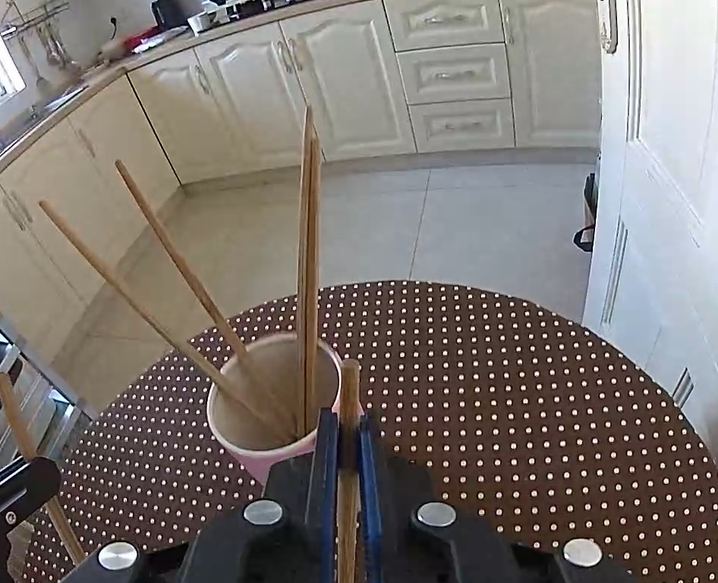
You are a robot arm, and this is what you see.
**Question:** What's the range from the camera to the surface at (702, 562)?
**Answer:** 192 mm

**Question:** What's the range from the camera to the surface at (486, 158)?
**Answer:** 1742 mm

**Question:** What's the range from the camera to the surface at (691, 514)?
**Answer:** 216 mm

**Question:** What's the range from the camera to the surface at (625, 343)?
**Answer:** 726 mm

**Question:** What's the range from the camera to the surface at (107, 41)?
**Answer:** 2088 mm

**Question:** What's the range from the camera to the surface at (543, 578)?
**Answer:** 65 mm

